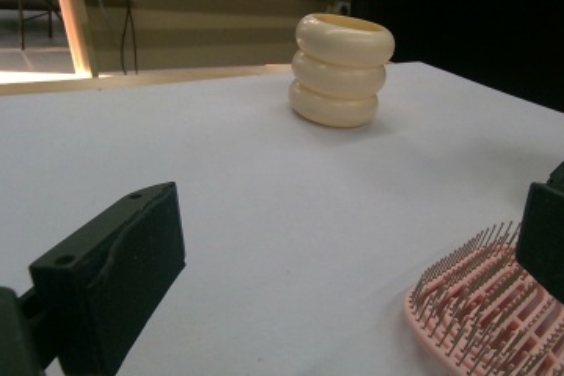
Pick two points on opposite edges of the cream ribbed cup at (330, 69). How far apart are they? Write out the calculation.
Actual span ≈ 9.9 cm
Opposite edges: (292, 62), (384, 79)
Span in the image = √((384 − 292)² + (79 − 62)²) = 94 px
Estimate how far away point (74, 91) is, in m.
0.351
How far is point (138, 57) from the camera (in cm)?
140.8
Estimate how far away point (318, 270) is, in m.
0.200
